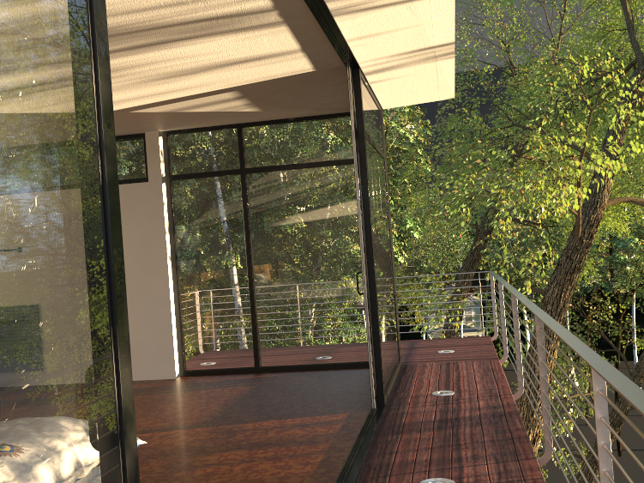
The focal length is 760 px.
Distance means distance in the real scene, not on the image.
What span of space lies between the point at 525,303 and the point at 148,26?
2.62 metres

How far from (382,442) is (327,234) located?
3.18 m

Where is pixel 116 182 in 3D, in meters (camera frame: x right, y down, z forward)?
(-0.36, -0.10, 1.35)

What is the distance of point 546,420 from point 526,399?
5.81 m

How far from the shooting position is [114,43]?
13.0 feet

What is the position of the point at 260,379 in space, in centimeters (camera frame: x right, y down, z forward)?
(-58, 130, 713)

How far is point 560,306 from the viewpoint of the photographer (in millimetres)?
9779

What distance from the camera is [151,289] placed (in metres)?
7.61

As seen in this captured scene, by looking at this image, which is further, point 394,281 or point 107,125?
point 394,281

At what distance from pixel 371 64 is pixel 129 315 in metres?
3.68

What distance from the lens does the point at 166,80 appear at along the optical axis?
4834 millimetres

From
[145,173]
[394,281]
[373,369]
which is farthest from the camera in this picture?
[145,173]

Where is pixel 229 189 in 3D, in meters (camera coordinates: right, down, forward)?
(-0.92, -0.52, 7.58)

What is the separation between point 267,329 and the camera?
24.7 ft

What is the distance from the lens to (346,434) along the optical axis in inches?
189

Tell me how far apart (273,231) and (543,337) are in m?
3.95

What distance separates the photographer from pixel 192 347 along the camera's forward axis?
7646 mm

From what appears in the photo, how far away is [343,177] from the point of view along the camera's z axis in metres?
7.38

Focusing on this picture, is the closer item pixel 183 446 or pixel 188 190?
pixel 183 446

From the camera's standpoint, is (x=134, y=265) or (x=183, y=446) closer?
(x=183, y=446)

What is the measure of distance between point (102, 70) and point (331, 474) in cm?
308

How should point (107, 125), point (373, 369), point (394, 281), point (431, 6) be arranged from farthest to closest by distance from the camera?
point (394, 281) → point (373, 369) → point (431, 6) → point (107, 125)

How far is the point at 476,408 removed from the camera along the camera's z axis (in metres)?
5.20
